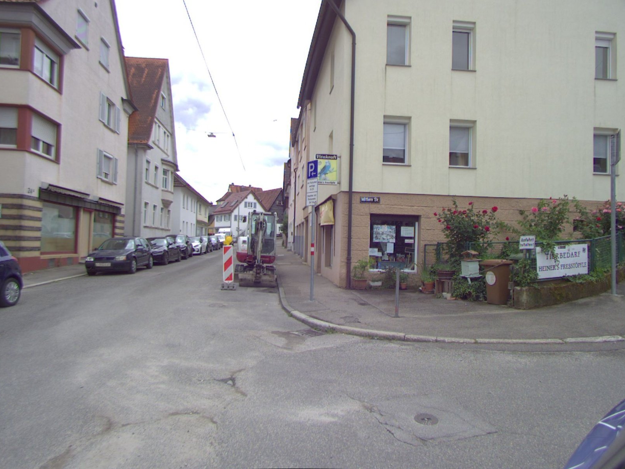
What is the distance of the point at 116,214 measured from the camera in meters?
22.8

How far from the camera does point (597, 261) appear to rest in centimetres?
834

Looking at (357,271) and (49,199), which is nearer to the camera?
(357,271)

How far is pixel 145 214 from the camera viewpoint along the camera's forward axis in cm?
2874

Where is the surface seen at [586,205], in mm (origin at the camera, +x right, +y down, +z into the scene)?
(7183, -728, 10415)

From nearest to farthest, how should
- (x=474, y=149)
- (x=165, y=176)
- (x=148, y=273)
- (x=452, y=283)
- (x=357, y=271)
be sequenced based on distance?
(x=452, y=283) → (x=357, y=271) → (x=474, y=149) → (x=148, y=273) → (x=165, y=176)

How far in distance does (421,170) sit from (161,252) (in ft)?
44.3

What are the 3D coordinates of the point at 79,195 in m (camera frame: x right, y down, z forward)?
(-10.72, -1.72, 17.49)

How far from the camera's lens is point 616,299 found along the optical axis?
24.9 feet

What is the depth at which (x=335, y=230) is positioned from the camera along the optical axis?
12.7 meters

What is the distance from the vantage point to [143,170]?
1081 inches

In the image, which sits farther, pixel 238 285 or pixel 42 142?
pixel 42 142

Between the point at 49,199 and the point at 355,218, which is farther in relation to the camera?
the point at 49,199

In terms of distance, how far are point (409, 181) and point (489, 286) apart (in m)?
4.35

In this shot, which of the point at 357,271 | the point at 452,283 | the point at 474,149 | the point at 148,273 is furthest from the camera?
the point at 148,273

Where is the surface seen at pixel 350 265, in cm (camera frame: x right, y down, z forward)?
(114, 90, 1158)

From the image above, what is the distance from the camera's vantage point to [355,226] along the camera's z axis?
1178cm

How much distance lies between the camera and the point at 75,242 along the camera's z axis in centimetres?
1813

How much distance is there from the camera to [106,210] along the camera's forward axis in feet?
68.8

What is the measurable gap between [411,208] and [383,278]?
2251mm

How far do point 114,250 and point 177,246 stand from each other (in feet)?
24.5

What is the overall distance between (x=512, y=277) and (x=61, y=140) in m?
17.8

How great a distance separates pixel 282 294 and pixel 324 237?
542 centimetres
